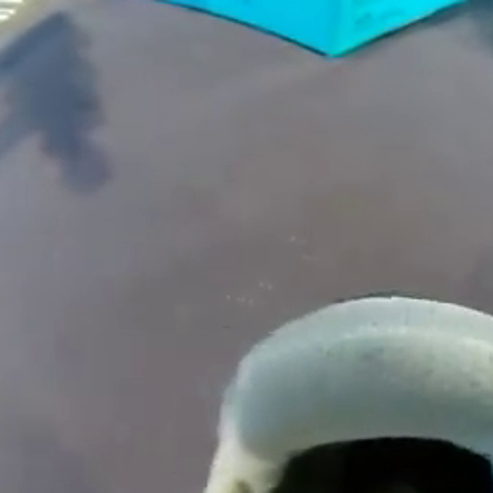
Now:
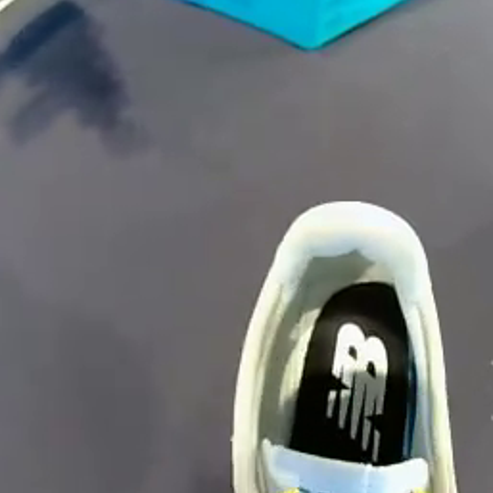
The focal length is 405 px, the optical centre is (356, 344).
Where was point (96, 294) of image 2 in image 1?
[44, 376]
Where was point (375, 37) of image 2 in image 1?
[411, 47]
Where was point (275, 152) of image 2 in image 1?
[283, 186]
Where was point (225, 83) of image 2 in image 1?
[222, 98]
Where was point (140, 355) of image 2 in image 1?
[96, 469]
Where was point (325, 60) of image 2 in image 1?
[347, 70]
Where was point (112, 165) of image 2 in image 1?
[75, 202]
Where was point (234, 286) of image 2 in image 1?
[221, 382]
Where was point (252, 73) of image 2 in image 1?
[257, 86]
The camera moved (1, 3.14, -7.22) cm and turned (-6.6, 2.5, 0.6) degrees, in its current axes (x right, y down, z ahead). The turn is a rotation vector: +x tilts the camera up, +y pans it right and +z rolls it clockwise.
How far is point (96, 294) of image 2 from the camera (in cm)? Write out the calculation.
Match in image 1: (44, 376)
Lens distortion: too large to triangulate
Estimated depth ≈ 21.4 cm
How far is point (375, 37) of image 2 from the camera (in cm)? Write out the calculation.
Match in image 1: (411, 47)
Lens distortion: too large to triangulate
Estimated depth ≈ 26.8 cm
